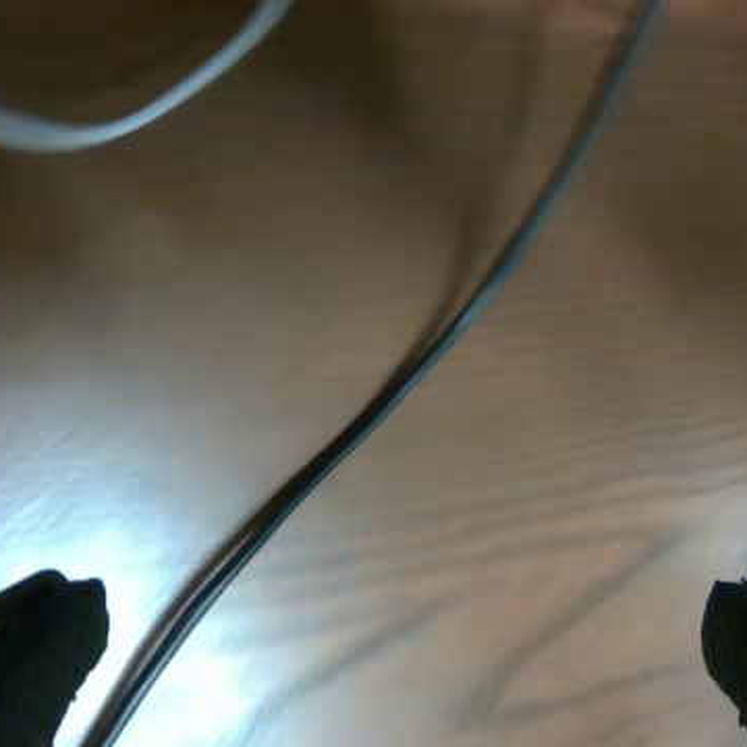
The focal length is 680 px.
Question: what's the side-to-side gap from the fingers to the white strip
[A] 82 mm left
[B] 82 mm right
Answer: A

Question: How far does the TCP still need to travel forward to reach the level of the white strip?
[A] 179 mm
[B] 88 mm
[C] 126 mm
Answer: B

